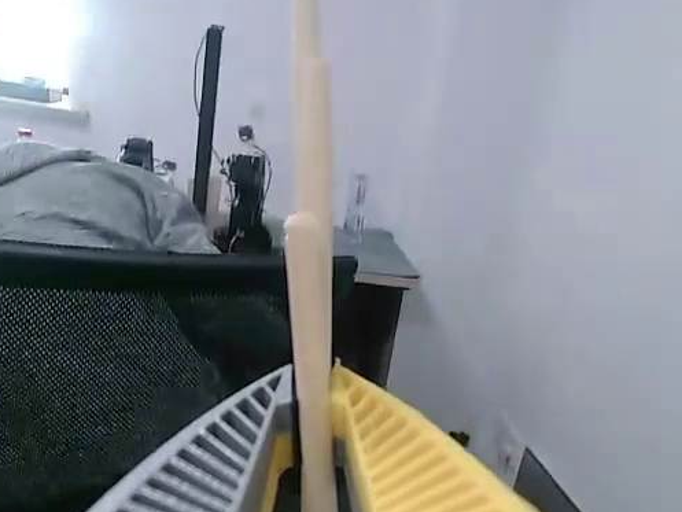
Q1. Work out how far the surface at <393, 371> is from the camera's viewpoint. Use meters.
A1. 2.070m

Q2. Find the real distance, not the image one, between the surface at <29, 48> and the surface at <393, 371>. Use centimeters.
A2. 159.6cm

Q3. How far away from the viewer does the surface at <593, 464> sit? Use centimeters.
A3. 132.0cm

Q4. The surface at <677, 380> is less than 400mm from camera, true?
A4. No

